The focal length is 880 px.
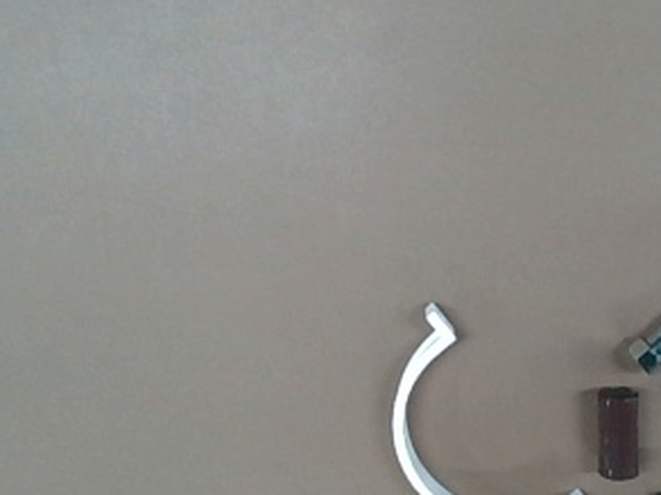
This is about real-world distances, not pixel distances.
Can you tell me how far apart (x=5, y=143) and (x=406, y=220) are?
0.285m

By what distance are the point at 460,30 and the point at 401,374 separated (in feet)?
0.793

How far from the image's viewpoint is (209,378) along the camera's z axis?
653 mm

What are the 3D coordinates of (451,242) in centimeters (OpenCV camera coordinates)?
(8.5, -0.3, 60.9)

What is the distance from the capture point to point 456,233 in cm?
60.7

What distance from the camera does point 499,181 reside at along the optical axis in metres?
0.598

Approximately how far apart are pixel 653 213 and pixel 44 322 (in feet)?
1.449

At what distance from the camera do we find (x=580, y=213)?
0.590 metres

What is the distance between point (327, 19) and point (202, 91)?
0.099 metres

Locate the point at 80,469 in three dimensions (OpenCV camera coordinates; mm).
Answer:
(-185, 167, 681)

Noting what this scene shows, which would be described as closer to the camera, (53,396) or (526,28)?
(526,28)

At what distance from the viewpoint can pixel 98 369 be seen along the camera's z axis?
2.190 ft

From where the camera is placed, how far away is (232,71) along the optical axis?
62.1cm

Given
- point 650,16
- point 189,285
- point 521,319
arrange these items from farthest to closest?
point 189,285
point 521,319
point 650,16

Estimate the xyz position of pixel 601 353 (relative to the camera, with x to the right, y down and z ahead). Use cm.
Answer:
(19.1, 7.5, 60.0)

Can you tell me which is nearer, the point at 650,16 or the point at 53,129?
the point at 650,16

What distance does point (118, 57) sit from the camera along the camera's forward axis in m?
0.633

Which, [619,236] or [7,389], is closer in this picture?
[619,236]

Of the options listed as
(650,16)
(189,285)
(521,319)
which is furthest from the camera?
(189,285)

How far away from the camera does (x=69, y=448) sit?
68.0 centimetres

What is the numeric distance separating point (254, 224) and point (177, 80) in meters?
0.110

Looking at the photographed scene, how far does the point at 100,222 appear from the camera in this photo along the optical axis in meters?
0.652

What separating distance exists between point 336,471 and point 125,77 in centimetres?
31.4
